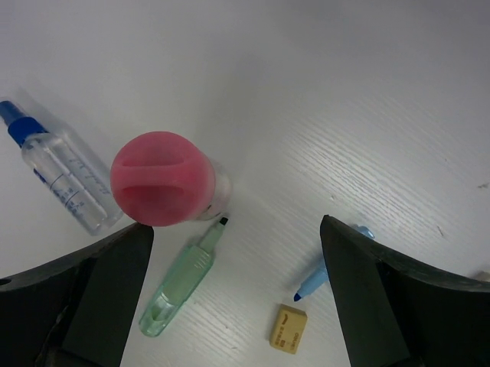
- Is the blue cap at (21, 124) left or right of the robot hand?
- left
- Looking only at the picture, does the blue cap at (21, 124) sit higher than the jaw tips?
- yes
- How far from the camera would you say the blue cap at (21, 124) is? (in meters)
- about 0.229 metres
